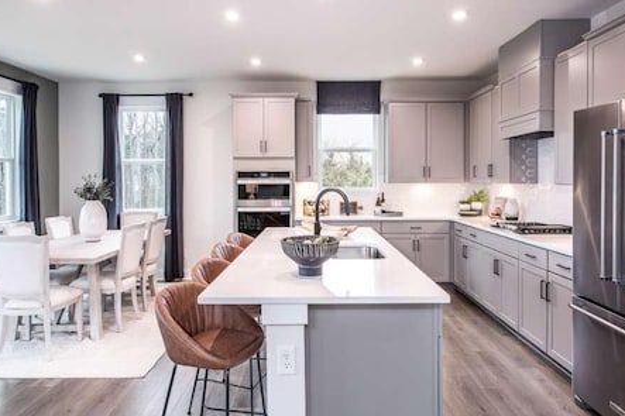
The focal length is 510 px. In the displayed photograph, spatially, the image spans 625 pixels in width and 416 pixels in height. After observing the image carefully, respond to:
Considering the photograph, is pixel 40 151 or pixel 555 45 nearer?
pixel 555 45

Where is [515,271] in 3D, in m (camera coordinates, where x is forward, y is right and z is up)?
(4.30, 1.69, -0.53)

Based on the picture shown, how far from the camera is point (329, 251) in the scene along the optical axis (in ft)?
8.15

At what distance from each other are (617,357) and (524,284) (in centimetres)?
151

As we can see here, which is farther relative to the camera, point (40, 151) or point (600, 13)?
point (40, 151)

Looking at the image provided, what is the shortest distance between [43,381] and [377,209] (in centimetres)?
457

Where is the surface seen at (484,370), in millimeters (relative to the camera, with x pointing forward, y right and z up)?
(3651, 1229, -1163)

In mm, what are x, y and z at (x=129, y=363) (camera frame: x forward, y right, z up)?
(3704, -1364, -1153)

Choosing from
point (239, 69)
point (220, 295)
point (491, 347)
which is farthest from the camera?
point (239, 69)

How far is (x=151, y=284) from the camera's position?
562 cm

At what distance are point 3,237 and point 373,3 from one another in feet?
10.8

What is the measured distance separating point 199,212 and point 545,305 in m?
4.49

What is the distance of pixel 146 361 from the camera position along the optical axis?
12.2 ft

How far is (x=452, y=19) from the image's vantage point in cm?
437

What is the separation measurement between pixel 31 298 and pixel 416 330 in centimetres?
306

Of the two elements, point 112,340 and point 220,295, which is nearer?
point 220,295

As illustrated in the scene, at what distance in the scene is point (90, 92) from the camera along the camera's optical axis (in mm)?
6773

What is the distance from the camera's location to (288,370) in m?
2.03

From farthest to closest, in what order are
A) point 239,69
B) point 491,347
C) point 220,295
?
point 239,69, point 491,347, point 220,295

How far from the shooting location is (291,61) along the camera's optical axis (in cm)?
572

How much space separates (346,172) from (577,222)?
421cm

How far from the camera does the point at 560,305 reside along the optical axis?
3.50 metres

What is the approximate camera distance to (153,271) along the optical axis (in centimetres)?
534
